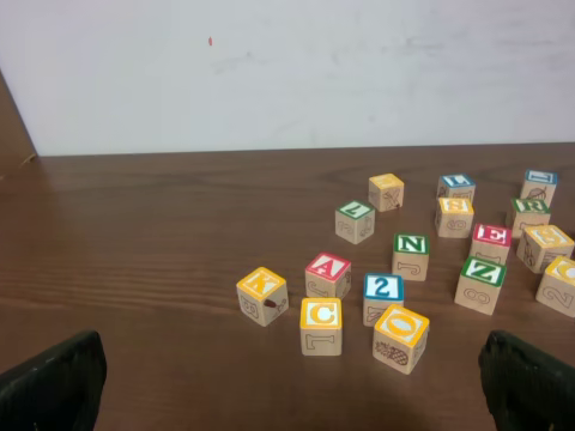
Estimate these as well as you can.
Query: Report the distance the yellow-faced cube near x=569, y=277 lies ahead of the fingertips along the gripper's heading.
Result: 17.4 centimetres
Query: Left or right of the gripper: the yellow-faced cube near x=569, y=277?
Result: right
